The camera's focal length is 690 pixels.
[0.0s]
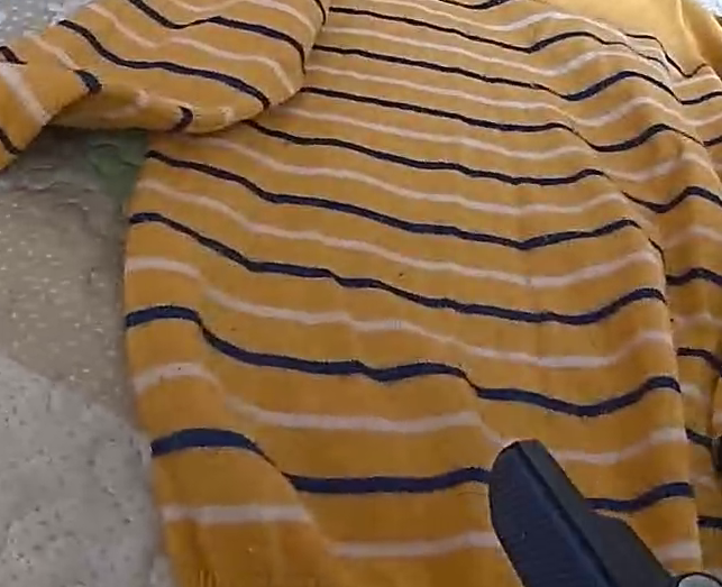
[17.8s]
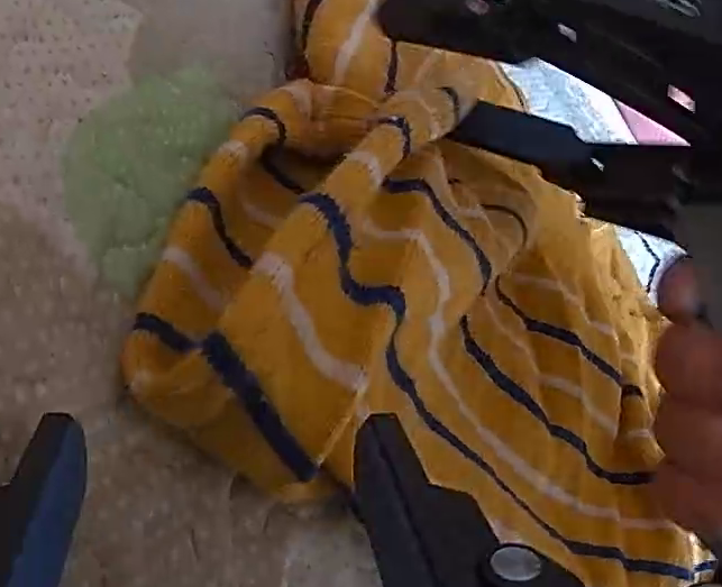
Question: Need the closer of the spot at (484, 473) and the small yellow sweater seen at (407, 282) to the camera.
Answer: the small yellow sweater seen at (407, 282)

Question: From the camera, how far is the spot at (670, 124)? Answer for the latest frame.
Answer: 7.0 inches

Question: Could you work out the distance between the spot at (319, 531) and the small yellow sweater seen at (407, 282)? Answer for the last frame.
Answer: 2.7 inches

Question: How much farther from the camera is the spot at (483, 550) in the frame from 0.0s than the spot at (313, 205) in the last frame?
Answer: 1.3 inches

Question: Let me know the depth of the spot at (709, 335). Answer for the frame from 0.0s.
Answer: 10.7 inches

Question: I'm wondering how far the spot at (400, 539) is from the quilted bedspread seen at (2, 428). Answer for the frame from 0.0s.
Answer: 5.0 inches

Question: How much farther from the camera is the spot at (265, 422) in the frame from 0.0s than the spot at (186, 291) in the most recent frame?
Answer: 1.8 inches

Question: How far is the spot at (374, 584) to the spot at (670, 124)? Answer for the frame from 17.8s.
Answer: 6.0 inches

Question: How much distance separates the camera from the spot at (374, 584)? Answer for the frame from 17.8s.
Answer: 7.3 inches

